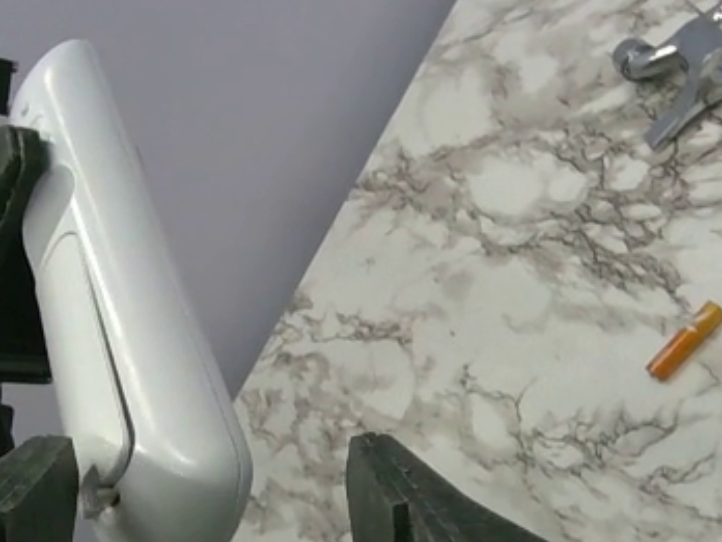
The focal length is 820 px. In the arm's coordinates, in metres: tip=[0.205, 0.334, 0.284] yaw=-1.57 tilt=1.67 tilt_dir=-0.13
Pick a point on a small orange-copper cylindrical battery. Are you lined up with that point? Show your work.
Small orange-copper cylindrical battery: pixel (687, 339)
Spot straight below the gripper: (210, 456)
Error right in the picture ≈ 0.036 m
Error up in the picture ≈ 0.191 m
Picture right, in the arm's axes = (cos(yaw), sin(yaw)) = (cos(-1.57), sin(-1.57)) = (0.001, -1.000)
Picture up, in the arm's axes = (-sin(yaw), cos(yaw)) = (1.000, 0.001)
Move = error right × picture right + error up × picture up = 0.036 × (0.001, -1.000) + 0.191 × (1.000, 0.001) = (0.191, -0.036) m
Target = tip + move = (0.205, 0.334) + (0.191, -0.036) = (0.396, 0.298) m
Distance to move = √(0.191² + (-0.036)²) = 0.194 m
Lined up (within 0.02 m)? 0.194 ≥ 0.02, so no
